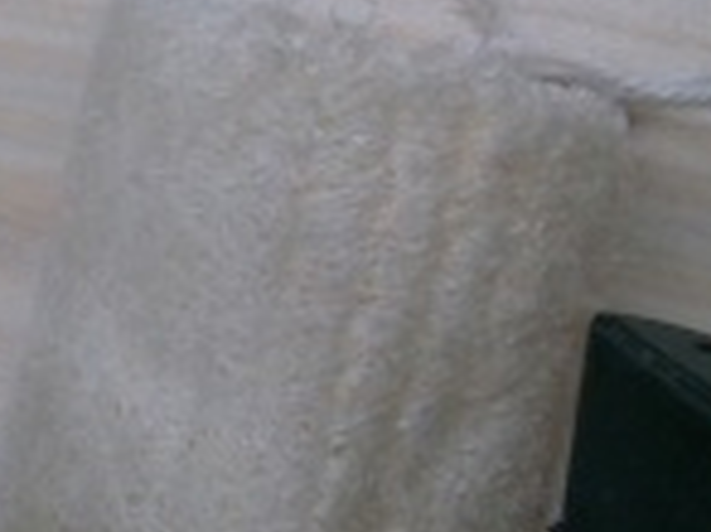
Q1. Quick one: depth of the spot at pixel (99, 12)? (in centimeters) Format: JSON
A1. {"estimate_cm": 15.2}

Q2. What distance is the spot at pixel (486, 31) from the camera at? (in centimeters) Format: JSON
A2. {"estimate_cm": 15.2}

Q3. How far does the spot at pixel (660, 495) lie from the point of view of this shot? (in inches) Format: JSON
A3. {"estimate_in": 3.6}

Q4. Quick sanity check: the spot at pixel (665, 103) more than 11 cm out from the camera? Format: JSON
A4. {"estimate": true}

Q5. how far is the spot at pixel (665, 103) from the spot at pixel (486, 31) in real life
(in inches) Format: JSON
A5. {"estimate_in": 1.0}

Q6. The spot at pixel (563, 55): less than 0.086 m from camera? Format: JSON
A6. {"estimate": false}

